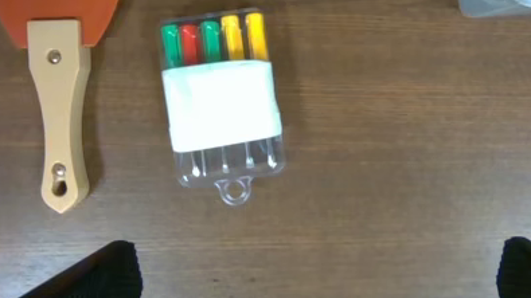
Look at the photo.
After giving the photo a quarter turn to the left, is the gripper above or below the wooden handle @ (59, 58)? Answer: above
Which edge of the photo, right or left, is the wooden handle nearer to? Answer: left
